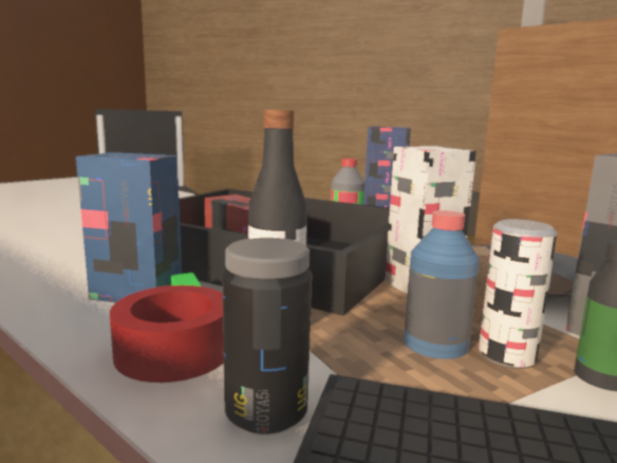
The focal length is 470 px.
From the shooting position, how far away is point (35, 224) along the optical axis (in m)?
0.941

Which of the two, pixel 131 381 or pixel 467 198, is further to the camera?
pixel 467 198

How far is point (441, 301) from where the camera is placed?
1.466ft

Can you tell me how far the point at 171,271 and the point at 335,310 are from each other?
0.688 feet

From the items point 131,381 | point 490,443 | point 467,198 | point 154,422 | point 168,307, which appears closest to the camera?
point 490,443

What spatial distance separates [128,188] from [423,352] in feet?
1.196

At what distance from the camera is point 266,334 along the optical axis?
12.62 inches

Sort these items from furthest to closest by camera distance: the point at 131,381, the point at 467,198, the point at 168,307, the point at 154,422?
the point at 467,198 → the point at 168,307 → the point at 131,381 → the point at 154,422

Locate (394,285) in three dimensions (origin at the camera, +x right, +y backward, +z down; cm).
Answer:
(11.8, -64.7, 7.5)

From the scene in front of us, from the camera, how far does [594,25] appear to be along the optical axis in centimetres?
188.7

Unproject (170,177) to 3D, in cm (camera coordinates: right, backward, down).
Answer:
(-16.6, -56.4, -6.6)

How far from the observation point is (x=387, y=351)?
0.471 m

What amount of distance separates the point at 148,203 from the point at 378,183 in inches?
17.27

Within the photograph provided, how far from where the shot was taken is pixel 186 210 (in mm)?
855

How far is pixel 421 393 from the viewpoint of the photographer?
1.227 feet

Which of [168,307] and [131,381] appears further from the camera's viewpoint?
[168,307]

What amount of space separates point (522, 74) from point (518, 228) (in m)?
1.957

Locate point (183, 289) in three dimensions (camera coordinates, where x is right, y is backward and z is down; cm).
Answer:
(-13.2, -49.2, 6.0)

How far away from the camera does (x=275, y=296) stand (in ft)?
1.033

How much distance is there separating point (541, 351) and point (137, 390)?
0.390 meters

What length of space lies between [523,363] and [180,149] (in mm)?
2279

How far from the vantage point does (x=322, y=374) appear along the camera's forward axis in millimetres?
428

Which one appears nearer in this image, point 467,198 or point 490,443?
point 490,443
